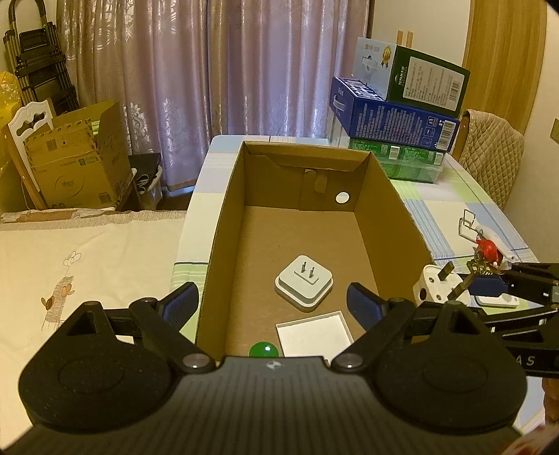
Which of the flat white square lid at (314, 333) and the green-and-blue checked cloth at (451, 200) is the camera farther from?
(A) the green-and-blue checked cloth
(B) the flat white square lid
A
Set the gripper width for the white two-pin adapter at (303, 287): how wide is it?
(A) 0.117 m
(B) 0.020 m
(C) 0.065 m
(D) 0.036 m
C
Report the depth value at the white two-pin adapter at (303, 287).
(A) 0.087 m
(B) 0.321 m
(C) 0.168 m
B
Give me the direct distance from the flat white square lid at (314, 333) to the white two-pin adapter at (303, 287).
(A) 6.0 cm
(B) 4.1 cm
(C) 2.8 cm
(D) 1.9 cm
A
